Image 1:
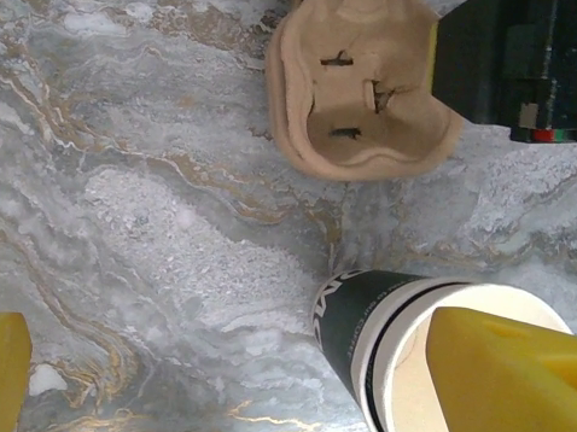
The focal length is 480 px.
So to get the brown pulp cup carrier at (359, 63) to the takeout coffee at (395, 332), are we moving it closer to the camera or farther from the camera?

closer

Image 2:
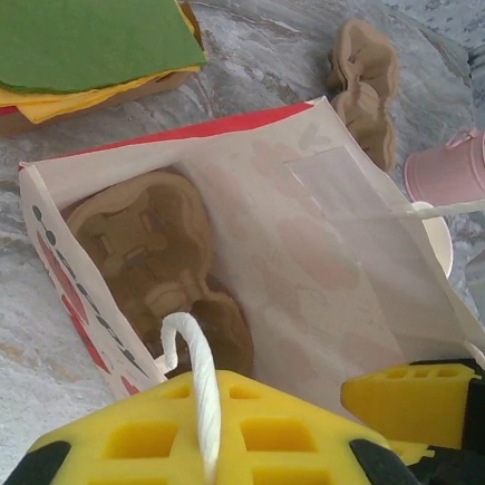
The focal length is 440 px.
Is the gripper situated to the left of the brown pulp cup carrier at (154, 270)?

Nope.

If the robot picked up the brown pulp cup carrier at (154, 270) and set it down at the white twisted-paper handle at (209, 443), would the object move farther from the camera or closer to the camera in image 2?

closer

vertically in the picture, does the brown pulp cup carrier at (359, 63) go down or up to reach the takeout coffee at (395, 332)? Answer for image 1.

down

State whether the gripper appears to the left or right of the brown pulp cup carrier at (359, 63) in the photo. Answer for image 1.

left

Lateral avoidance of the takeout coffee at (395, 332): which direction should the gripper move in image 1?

left

